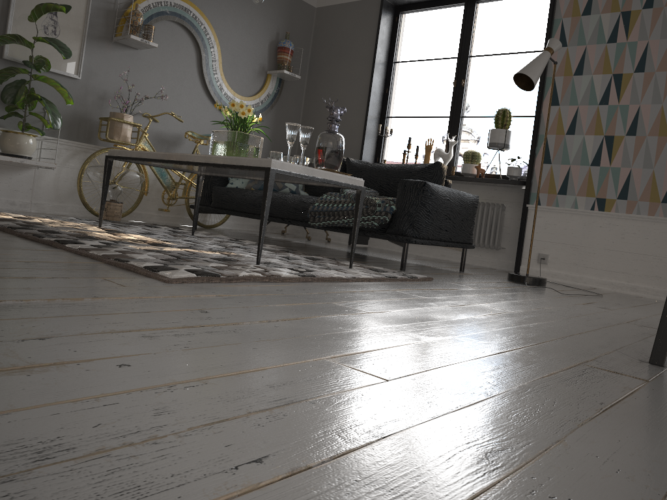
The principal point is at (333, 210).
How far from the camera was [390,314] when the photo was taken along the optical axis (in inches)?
73.5

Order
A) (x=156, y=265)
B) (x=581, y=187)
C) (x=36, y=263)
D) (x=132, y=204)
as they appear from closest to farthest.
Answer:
(x=36, y=263), (x=156, y=265), (x=581, y=187), (x=132, y=204)

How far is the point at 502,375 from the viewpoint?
4.08 feet

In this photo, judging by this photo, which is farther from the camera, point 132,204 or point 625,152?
point 132,204

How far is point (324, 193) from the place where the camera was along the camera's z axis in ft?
15.8

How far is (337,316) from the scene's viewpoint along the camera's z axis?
66.6 inches

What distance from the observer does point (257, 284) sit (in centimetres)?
214

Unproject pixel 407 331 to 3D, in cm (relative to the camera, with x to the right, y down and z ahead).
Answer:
(21, 34, 161)

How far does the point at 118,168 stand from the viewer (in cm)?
437

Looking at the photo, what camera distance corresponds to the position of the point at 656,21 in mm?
4357

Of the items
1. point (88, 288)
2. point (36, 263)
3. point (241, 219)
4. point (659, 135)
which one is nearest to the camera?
point (88, 288)

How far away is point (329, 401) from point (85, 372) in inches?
15.1

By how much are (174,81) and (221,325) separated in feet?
14.3

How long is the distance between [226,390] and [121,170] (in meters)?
3.76

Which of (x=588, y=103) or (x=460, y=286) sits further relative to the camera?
(x=588, y=103)

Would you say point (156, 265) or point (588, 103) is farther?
point (588, 103)

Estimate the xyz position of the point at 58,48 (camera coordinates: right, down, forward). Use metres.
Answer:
(-1.95, -1.15, 4.09)

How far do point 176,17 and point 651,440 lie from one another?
5.14 meters

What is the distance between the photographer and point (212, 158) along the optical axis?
288 cm

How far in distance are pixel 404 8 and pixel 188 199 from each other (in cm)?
301

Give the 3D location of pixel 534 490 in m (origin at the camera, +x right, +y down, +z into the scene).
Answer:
(0.24, 0.34, 0.69)

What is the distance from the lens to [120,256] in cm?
224

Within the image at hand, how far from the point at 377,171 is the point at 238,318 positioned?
3.12 m
